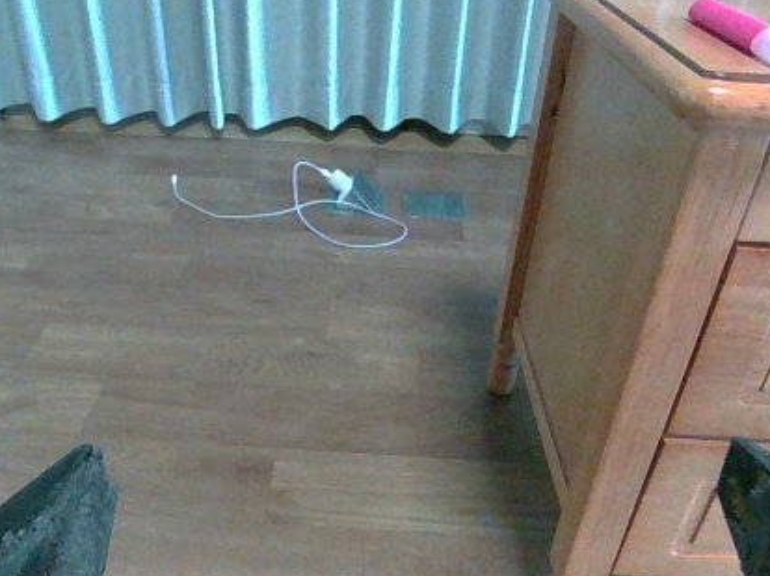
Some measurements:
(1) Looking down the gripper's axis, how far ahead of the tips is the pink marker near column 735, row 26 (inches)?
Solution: 14.8 inches
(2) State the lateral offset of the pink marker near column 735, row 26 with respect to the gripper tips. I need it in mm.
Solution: right by 221 millimeters
